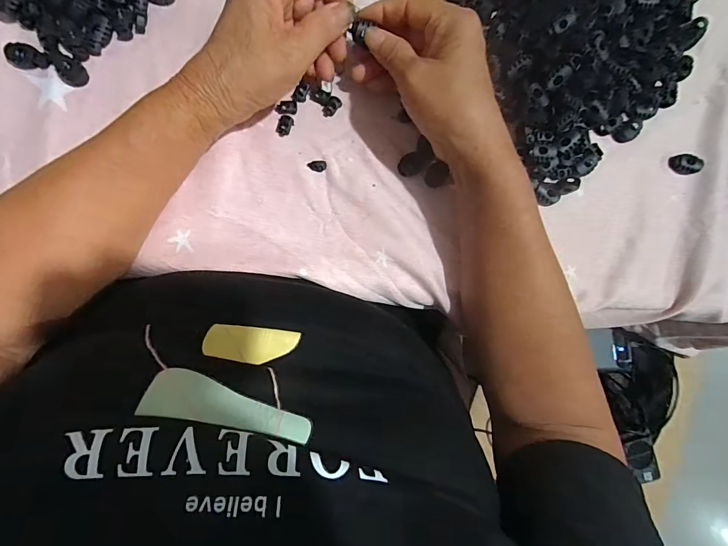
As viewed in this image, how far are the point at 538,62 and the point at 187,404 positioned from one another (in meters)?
0.358

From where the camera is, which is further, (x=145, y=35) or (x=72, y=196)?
(x=145, y=35)

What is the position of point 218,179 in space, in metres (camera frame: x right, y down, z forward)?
(-0.115, -0.074, 0.311)

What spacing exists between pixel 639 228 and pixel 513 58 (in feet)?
0.602

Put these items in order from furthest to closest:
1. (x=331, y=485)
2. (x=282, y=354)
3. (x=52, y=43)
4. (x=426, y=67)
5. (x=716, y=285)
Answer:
(x=716, y=285)
(x=52, y=43)
(x=426, y=67)
(x=282, y=354)
(x=331, y=485)

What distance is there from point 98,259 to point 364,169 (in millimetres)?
204

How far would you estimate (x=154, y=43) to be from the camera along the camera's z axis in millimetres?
317

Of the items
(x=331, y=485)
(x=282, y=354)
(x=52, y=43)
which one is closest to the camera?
(x=331, y=485)

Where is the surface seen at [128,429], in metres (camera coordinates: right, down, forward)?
(-0.098, 0.065, 0.163)

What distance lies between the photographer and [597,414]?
0.279 meters

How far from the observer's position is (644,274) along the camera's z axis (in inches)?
13.61

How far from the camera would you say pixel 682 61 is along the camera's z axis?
0.359m

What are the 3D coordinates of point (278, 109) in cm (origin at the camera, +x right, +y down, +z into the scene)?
(-6.9, -13.4, 32.1)

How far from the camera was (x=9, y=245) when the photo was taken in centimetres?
23.3

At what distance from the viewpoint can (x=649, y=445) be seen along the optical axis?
1.737 ft

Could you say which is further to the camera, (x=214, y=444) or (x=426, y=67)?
(x=426, y=67)

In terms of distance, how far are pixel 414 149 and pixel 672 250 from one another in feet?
0.814

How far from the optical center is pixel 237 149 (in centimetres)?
31.5

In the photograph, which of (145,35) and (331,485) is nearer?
(331,485)

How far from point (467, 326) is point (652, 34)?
11.68 inches

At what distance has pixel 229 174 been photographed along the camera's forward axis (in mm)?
313

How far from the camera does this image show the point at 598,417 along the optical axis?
0.914 feet

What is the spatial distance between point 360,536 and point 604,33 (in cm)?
39.8
